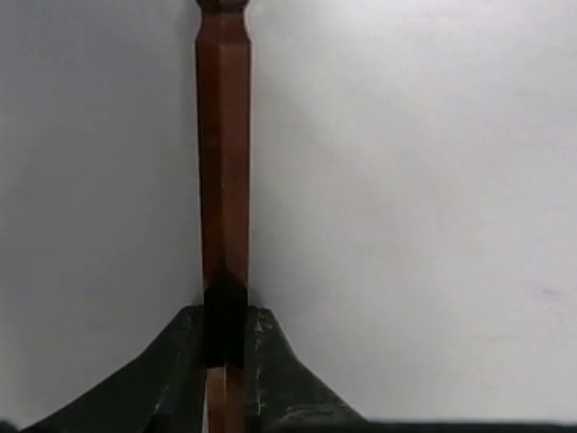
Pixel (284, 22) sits 12 cm from the camera.
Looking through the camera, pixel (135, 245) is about 14 cm away.
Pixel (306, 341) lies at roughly 16 cm from the camera.
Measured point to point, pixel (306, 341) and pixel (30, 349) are 7 cm apart.
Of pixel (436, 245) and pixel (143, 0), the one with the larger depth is pixel (436, 245).
